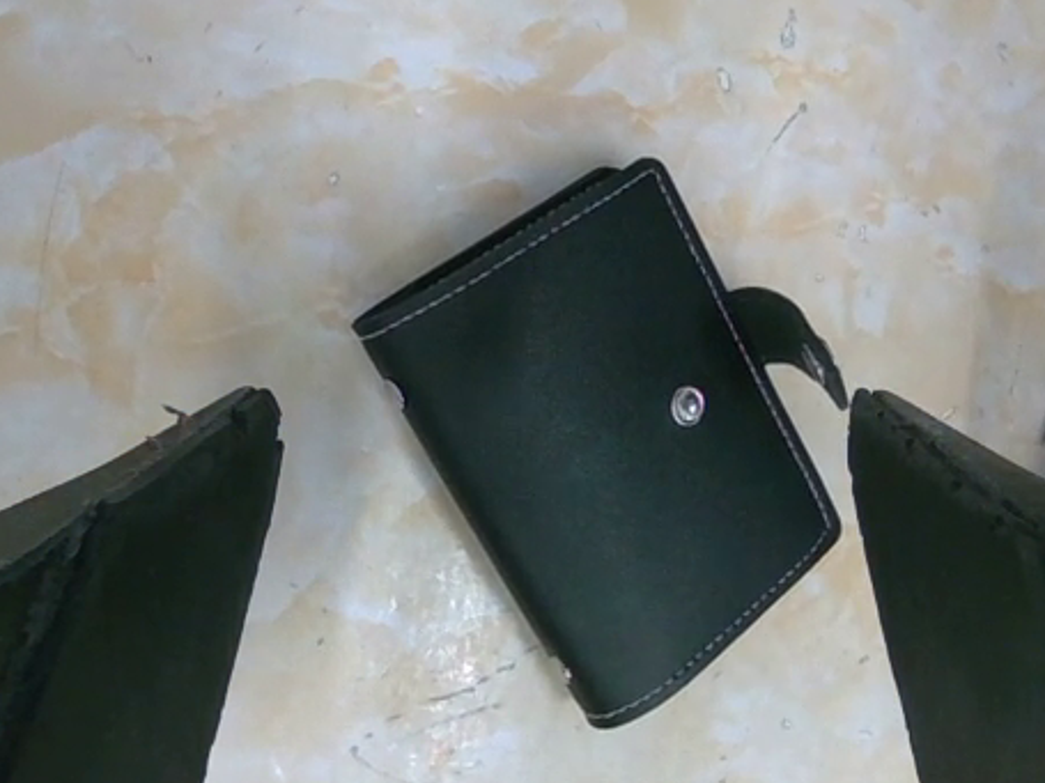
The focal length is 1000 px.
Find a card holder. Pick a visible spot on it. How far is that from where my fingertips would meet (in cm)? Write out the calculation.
Where the fingertips would meet: pixel (560, 414), depth ~ 14.9 cm
Card holder: pixel (575, 354), depth ~ 20.8 cm
Ahead = object depth - fingertip depth = 20.8 - 14.9 = 5.9 cm
Right of the fingertips ~ 0.3 cm
Down from the fingertips ~ -0.5 cm
Total distance = sqrt(ahead**2 + right**2 + down**2) = sqrt(5.9**2 + 0.3**2 + (-0.5)**2) = 5.9 cm
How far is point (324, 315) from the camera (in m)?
0.206
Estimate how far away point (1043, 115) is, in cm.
29.9
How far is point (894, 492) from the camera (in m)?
0.130
